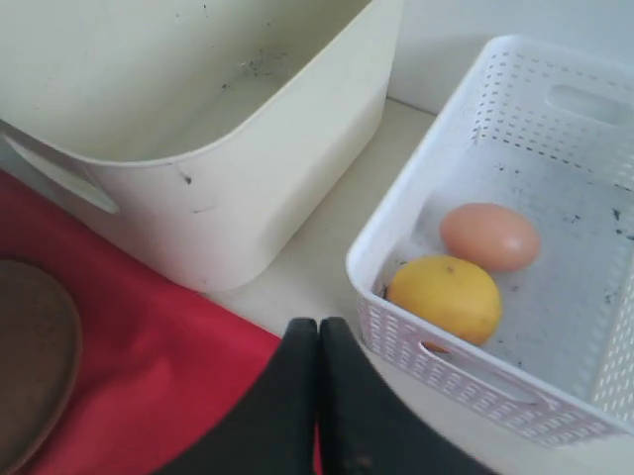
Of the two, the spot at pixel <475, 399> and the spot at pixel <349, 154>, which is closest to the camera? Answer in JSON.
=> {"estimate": "spot at pixel <475, 399>"}
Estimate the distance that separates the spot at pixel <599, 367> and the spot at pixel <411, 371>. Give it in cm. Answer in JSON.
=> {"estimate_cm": 10.5}
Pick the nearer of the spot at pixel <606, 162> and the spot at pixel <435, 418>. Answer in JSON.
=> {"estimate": "spot at pixel <435, 418>"}
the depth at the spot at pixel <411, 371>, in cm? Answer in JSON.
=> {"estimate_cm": 27.4}
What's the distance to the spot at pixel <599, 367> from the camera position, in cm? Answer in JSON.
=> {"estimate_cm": 27.5}
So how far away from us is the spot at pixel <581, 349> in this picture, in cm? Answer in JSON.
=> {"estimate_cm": 28.4}
